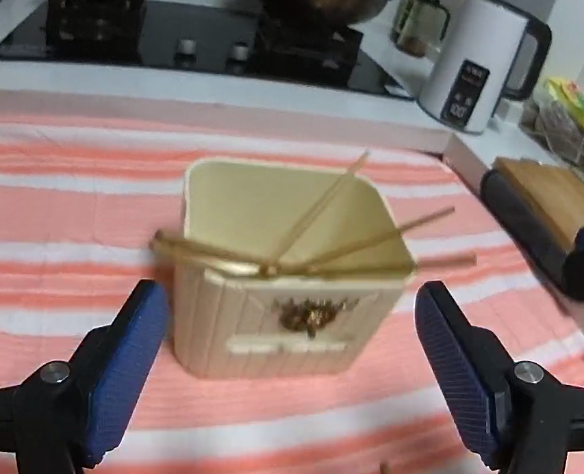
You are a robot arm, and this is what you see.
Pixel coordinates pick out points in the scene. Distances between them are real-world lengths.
Straight-line distance, the spot at (x=422, y=19) to the spot at (x=144, y=110): 83.6cm.
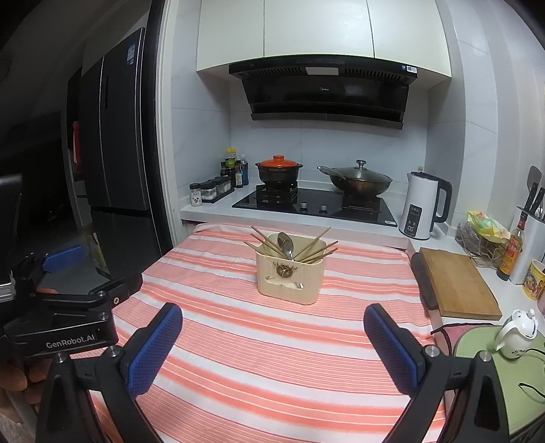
Straight-line distance, the spot at (x=319, y=253) to the spot at (x=318, y=51): 86.6cm.
